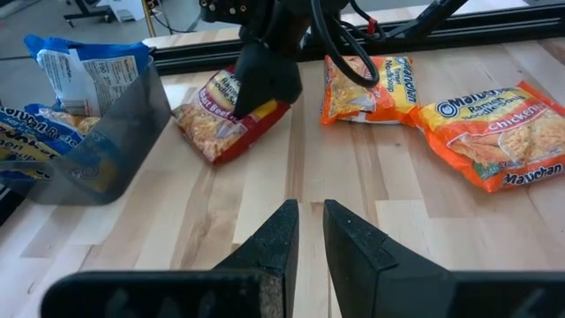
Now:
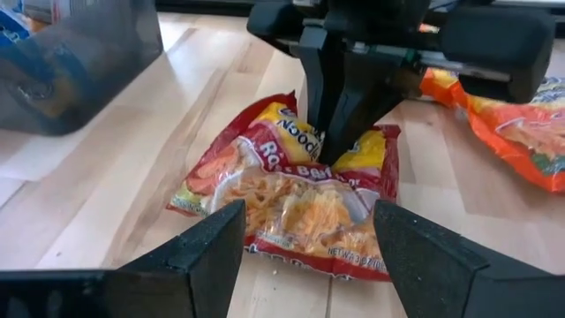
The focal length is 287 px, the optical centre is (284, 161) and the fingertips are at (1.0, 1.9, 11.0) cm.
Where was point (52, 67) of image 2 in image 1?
[94, 153]
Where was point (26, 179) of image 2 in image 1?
[92, 244]
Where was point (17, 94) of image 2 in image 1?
[72, 179]
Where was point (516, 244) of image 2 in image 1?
[468, 237]
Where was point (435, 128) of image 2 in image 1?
[402, 148]
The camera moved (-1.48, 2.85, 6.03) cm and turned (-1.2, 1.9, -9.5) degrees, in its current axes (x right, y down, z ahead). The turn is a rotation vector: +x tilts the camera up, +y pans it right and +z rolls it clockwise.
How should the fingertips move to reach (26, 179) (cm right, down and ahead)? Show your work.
Match in image 1: (92, 244)
Lens distortion: small
Without the rotation = (92, 244) rotated by (1.2, -1.9, 9.5) degrees = (68, 205)
Shift in x = 68 − 26 = 42 px
Pixels from centre = 68 − 284 = -216 px
Depth = (focal length × move right − pixels from centre × move ahead) ÷ shift = (287 × (-1.48) − (-216) × 6.03) ÷ 42 = (-424.76 − (-1302.48)) ÷ 42 = 877.72 ÷ 42 = 20.9 cm
Right of the camera ≈ -19.1 cm
Down from the camera ≈ 1.3 cm
Offset = (right, down, depth) − fingertips = (-19.1, 1.3, 20.9) − (1.0, 1.9, 11.0) = (-20.1, -0.6, 9.9) cm
Between the fingers? no
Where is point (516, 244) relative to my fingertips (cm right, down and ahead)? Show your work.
Match in image 1: (468, 237)
Lens distortion: small
Without the rotation = (468, 237) rotated by (1.2, -1.9, 9.5) degrees = (440, 257)
Shift in x = 440 − 516 = -76 px
Pixels from centre = 440 − 284 = 156 px
Depth = (focal length × move right − pixels from centre × move ahead) ÷ shift = (287 × (-1.48) − 156 × 6.03) ÷ (-76) = (-424.76 − 940.68) ÷ (-76) = -1365.44 ÷ (-76) = 18.0 cm
Right of the camera ≈ 14.7 cm
Down from the camera ≈ 5.3 cm
Offset = (right, down, depth) − fingertips = (14.7, 5.3, 18.0) − (1.0, 1.9, 11.0) = (13.7, 3.4, 7.0) cm
Between the fingers? no
